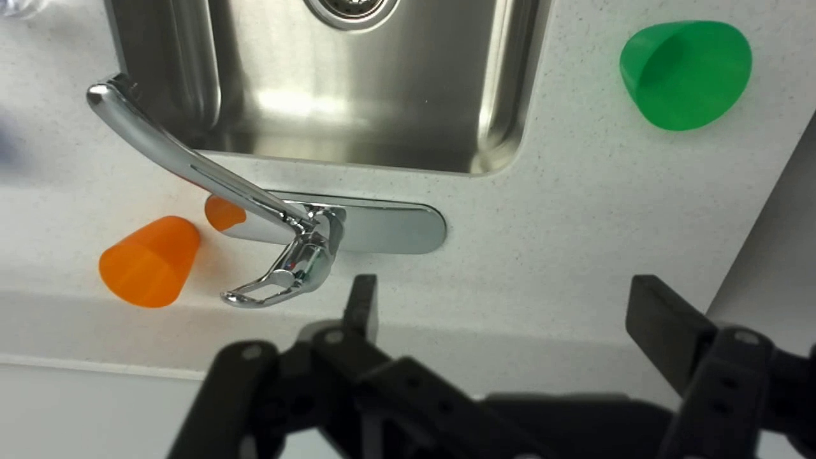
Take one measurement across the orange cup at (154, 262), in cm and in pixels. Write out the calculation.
True size ≈ 7.4 cm
Opposite edges: (134, 232), (177, 296)
Apparent size = √((177 - 134)² + (296 - 232)²) = 77 px
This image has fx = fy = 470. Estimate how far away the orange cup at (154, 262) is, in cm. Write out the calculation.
Distance from the camera = focal length × true size / apparent size = 470 × 7.4 / 77 = 45.2 cm
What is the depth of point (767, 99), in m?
0.418
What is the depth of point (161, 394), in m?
0.476
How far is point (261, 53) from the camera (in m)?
0.561
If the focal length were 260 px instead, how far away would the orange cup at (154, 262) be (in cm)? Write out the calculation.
Distance from the camera = focal length × true size / apparent size = 260 × 7.4 / 77 = 25.0 cm
